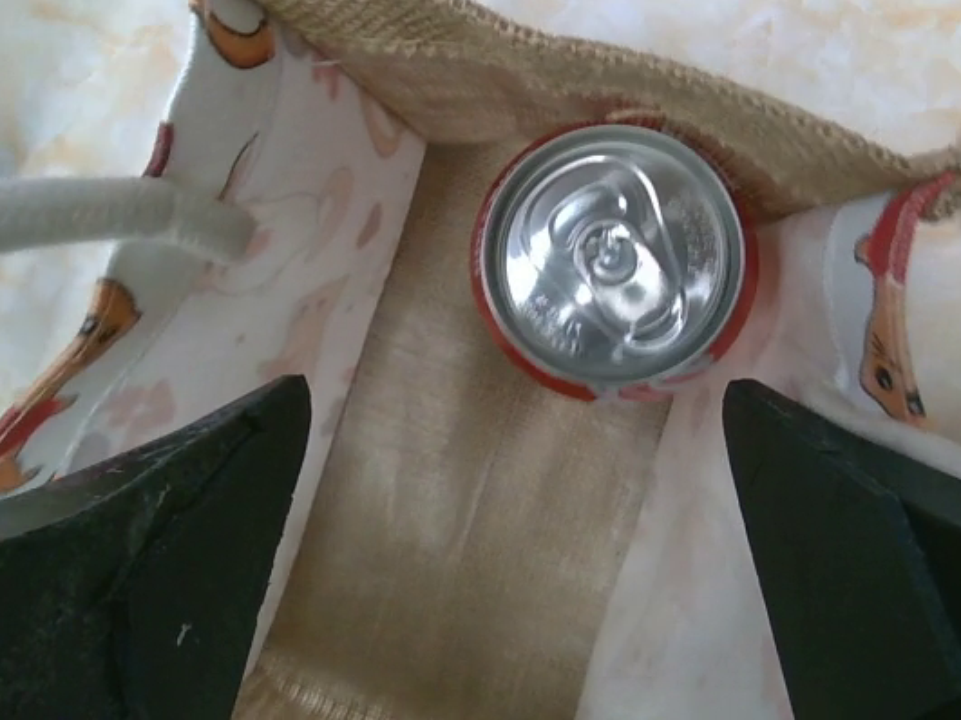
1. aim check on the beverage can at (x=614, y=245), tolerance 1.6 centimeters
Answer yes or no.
No
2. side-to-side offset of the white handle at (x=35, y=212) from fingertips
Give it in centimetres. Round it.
7 centimeters left
